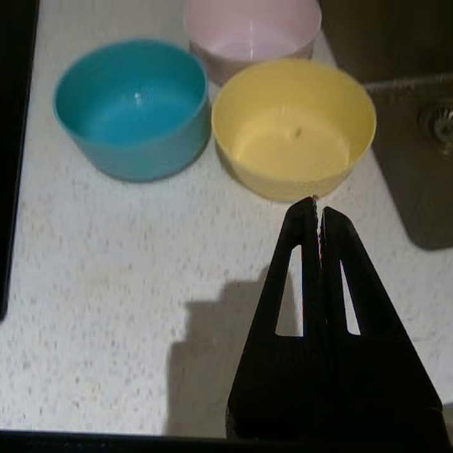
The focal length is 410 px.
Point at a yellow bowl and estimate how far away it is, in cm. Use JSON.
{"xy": [292, 129], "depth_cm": 34.8}
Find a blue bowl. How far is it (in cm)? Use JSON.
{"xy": [131, 106], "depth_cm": 35.0}
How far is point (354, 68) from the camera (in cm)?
39.9
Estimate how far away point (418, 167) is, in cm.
33.8
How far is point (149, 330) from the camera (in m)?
0.268
